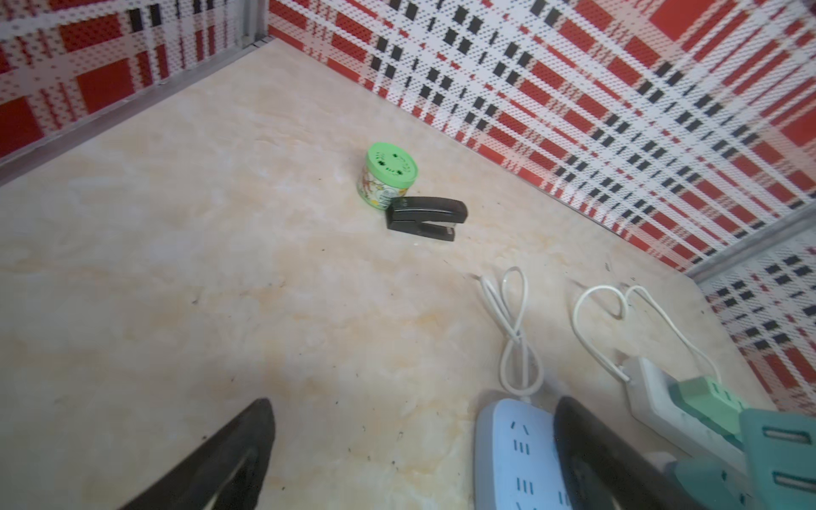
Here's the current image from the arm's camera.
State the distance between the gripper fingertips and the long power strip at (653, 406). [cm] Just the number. 41
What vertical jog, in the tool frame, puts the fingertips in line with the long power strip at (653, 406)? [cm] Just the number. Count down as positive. 23
